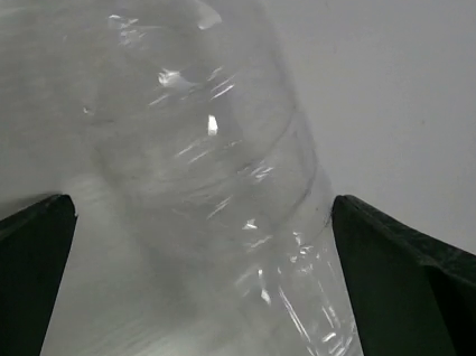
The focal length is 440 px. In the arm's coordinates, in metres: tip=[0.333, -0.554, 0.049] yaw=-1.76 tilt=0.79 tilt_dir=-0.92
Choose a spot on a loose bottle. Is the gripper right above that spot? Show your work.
Loose bottle: pixel (215, 161)
Going straight down, the gripper lands at: (169, 181)
Gap right in the picture: about 0.022 m
Gap up in the picture: about 0.004 m
Picture right, in the arm's axes = (cos(yaw), sin(yaw)) = (cos(-1.76), sin(-1.76)) = (-0.188, -0.982)
Picture up, in the arm's axes = (-sin(yaw), cos(yaw)) = (0.982, -0.188)
Move = gap right * picture right + gap up * picture up = 0.022 * (-0.188, -0.982) + 0.004 * (0.982, -0.188) = (0.000, -0.022) m
Goal = tip + move = (0.333, -0.554) + (0.000, -0.022) = (0.333, -0.576) m
Length of the move = sqrt(0.000^2 + (-0.022)^2) = 0.022 m
Lined up (within 0.02 m)? 0.022 >= 0.02, so no
